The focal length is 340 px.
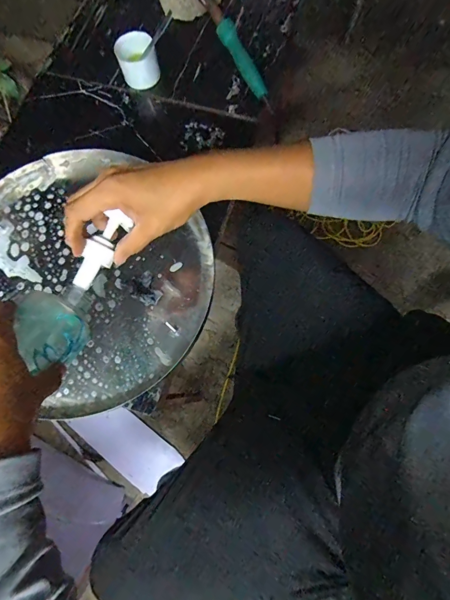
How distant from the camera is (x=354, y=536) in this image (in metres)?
0.440

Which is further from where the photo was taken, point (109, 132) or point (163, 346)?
point (109, 132)

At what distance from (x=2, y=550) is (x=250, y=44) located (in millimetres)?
754

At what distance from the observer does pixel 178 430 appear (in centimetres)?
99.8

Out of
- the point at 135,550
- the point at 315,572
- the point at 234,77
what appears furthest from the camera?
the point at 234,77

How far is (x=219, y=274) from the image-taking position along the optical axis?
1.094 m

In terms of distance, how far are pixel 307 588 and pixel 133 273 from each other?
48.1 cm

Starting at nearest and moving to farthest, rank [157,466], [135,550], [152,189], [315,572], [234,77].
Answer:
1. [152,189]
2. [315,572]
3. [135,550]
4. [234,77]
5. [157,466]

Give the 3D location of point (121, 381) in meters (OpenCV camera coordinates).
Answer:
(-0.144, 0.113, 0.474)

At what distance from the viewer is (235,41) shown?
548 mm

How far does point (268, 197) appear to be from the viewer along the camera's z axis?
36.2cm

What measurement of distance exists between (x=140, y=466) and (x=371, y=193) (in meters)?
0.958

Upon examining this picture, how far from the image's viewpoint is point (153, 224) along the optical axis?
13.47 inches

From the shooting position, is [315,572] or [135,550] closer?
[315,572]

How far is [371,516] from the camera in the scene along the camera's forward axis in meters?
0.439

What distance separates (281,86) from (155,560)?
797 millimetres

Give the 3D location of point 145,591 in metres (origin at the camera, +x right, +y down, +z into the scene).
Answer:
(-0.112, 0.409, 0.481)

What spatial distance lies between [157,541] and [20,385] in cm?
38.3

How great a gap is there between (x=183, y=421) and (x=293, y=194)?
2.662 feet

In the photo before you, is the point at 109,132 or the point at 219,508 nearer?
the point at 219,508

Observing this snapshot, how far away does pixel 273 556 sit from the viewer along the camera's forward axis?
0.465 metres

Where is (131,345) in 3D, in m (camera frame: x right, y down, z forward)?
(-0.133, 0.065, 0.487)

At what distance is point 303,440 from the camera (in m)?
0.502
